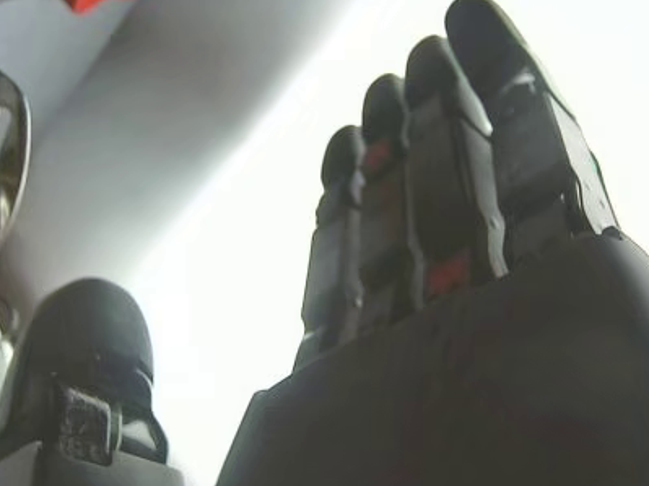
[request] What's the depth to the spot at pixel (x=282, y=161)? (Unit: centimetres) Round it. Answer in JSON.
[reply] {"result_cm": 39}
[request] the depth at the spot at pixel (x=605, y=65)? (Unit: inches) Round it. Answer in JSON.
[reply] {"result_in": 12}
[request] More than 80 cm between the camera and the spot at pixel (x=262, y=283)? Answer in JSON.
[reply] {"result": false}
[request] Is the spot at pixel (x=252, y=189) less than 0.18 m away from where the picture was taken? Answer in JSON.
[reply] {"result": false}
